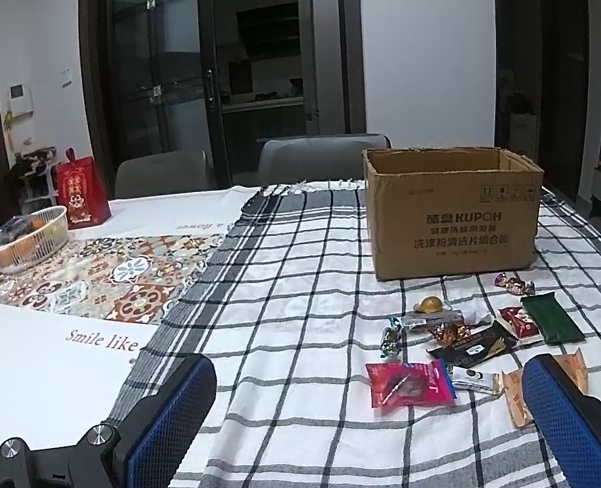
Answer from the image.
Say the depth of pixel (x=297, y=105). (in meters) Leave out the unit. 3.457
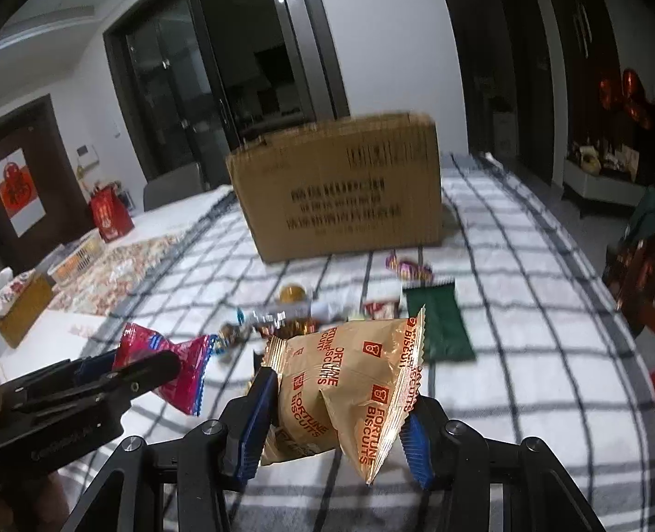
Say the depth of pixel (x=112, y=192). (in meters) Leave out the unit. 0.770
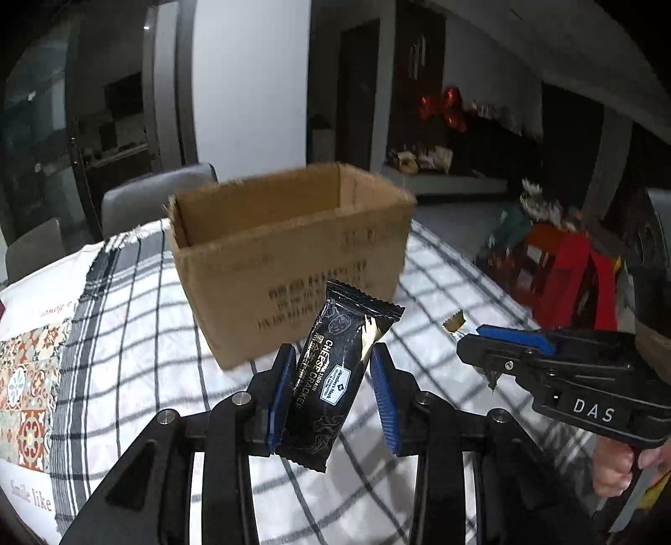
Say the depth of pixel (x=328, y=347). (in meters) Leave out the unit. 0.119
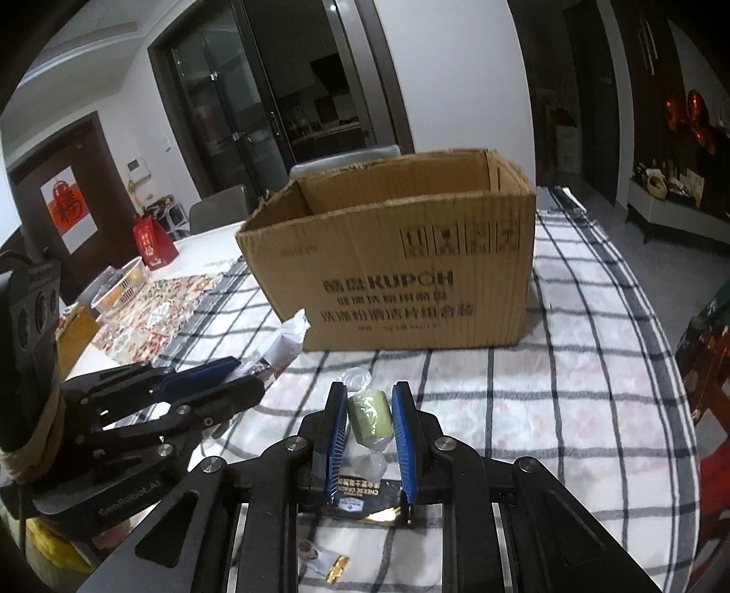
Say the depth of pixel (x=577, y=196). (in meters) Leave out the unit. 1.909
